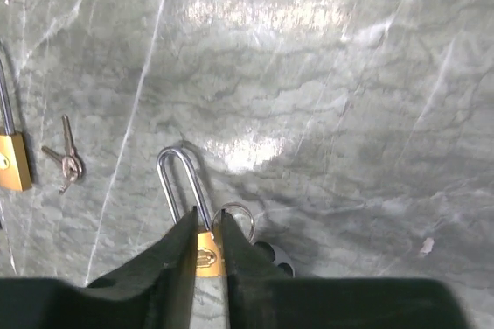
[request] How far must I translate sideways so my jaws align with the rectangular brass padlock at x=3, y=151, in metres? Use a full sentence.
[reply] The side offset from the fingertips to the rectangular brass padlock at x=3, y=151 works out to 0.162m left.
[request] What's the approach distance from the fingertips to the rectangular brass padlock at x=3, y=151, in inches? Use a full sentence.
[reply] The axial distance from the jaws to the rectangular brass padlock at x=3, y=151 is 3.9in.
